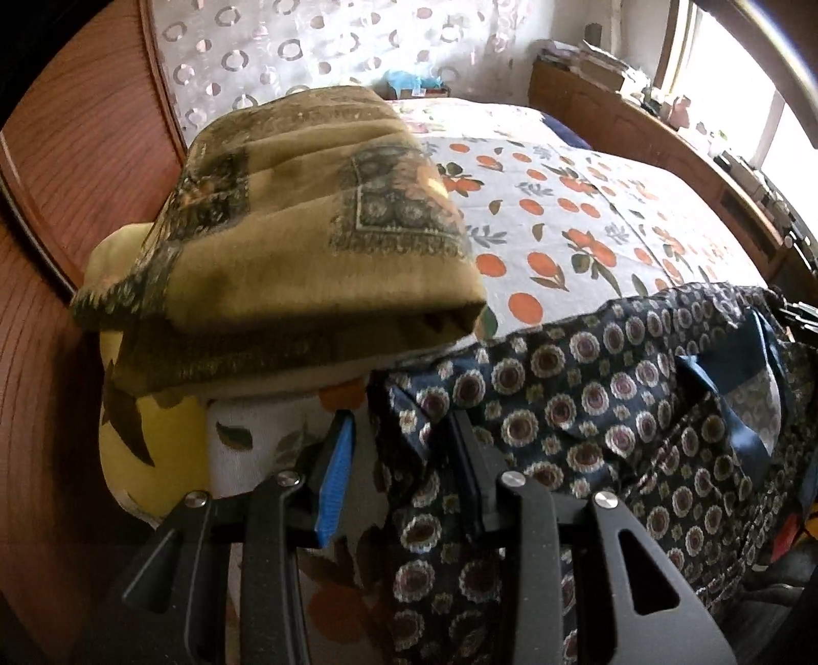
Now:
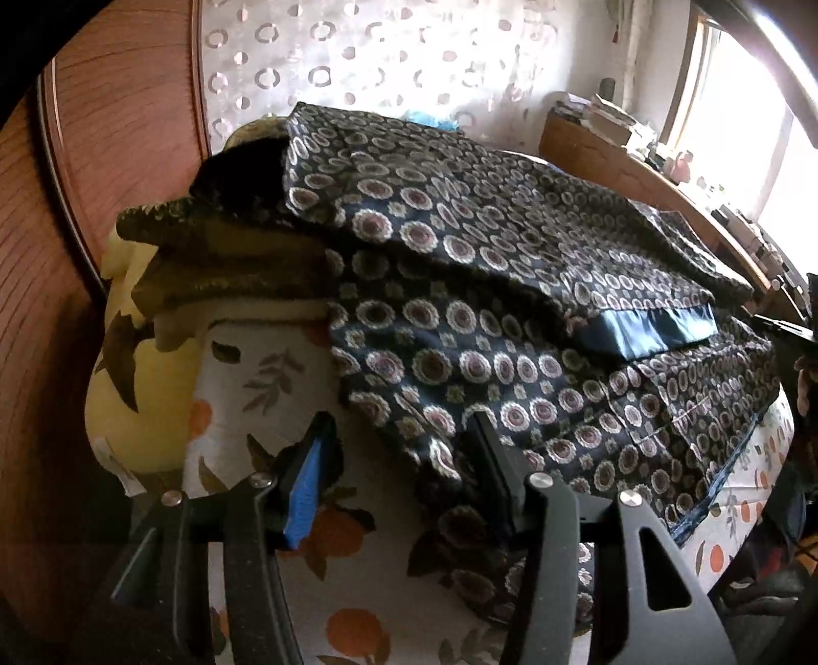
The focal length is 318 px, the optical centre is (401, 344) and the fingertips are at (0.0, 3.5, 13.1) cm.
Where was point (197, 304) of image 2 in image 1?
[186, 385]
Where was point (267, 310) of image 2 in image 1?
[269, 384]
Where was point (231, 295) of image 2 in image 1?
[224, 376]
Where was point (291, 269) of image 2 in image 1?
[292, 338]
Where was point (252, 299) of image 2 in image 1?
[250, 376]
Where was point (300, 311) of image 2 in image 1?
[309, 380]
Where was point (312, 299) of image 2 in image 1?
[319, 366]
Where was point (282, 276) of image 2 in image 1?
[282, 348]
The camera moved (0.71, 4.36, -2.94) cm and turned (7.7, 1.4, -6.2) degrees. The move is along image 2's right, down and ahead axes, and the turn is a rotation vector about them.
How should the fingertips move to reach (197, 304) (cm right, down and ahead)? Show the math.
Same point in image 1: (186, 385)
Lens distortion: too large to triangulate
Depth by eye ≈ 14.0 cm
Right of the camera ≈ -10.6 cm
Down from the camera ≈ -2.1 cm
From the fingertips = (right, down, depth) - fingertips = (-10.6, -2.1, 14.0) - (0.0, 3.5, 13.1) = (-10.6, -5.6, 0.9) cm
Between the fingers? no
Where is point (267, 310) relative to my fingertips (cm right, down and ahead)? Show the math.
Same point in image 1: (269, 384)
Lens distortion: small
Corrected for the turn = (269, 384) rotated by (-7.7, -1.4, 6.2) degrees = (251, 413)
Parallax in y = 413 - 310 = 103 px
Pixels from centre = 413 - 344 = 69 px
Depth = (focal length * move down - pixels from centre * move ahead) / parallax = (318 * 4.36 - 69 * (-2.94)) / 103 = (1386.48 - (-202.86)) / 103 = 1589.34 / 103 = 15.4 cm
Right of the camera ≈ -7.0 cm
Down from the camera ≈ -1.8 cm
From the fingertips = (right, down, depth) - fingertips = (-7.0, -1.8, 15.4) - (0.0, 3.5, 13.1) = (-7.0, -5.3, 2.3) cm
Between the fingers? no
